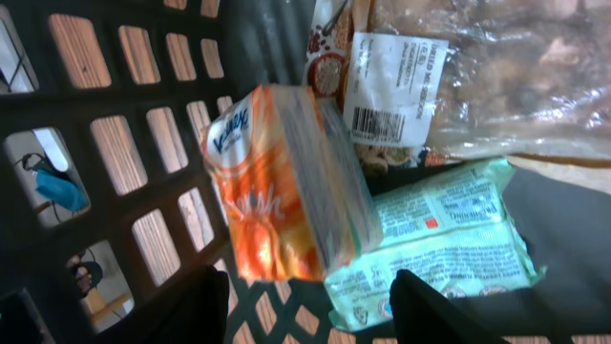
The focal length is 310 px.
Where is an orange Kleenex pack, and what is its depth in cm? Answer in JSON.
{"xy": [304, 225], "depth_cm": 11.6}
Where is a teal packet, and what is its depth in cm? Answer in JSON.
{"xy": [465, 253], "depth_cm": 15.4}
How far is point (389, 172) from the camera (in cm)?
16.5
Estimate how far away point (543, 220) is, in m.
0.165
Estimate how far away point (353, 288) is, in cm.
18.4
